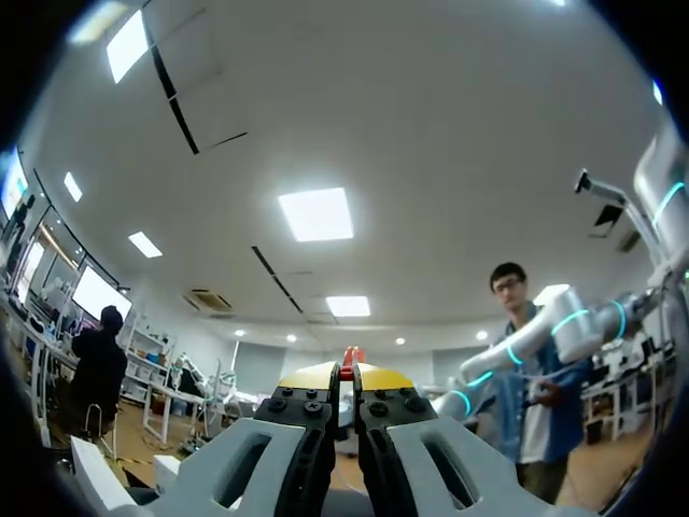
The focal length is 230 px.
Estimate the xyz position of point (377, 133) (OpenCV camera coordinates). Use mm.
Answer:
(191, -921, 1376)

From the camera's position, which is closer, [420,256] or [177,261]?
[420,256]

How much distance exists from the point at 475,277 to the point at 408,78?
249.8 centimetres

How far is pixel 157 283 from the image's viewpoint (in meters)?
3.483

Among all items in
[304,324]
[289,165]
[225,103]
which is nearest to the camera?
[225,103]

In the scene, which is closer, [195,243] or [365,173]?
[365,173]

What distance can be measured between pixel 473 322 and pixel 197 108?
4.908 meters

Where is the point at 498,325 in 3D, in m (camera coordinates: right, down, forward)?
(3.064, 1.219, 3.847)

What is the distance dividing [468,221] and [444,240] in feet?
1.141

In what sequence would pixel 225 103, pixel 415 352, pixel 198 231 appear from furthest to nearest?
pixel 415 352
pixel 198 231
pixel 225 103

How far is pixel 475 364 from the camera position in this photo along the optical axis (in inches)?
25.25

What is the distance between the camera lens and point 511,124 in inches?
43.10

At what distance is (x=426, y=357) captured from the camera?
194.65 inches

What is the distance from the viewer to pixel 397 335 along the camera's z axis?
418.8 centimetres

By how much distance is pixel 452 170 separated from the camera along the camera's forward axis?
5.094 ft

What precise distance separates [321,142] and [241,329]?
4.559 m

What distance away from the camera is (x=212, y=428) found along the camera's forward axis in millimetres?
1856

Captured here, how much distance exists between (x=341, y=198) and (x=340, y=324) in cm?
270.0

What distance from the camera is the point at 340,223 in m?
2.083

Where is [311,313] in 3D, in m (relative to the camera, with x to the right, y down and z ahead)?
(-0.653, 0.819, 3.840)

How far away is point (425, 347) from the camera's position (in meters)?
4.771

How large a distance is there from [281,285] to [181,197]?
71.66 inches

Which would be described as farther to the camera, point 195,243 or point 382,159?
point 195,243
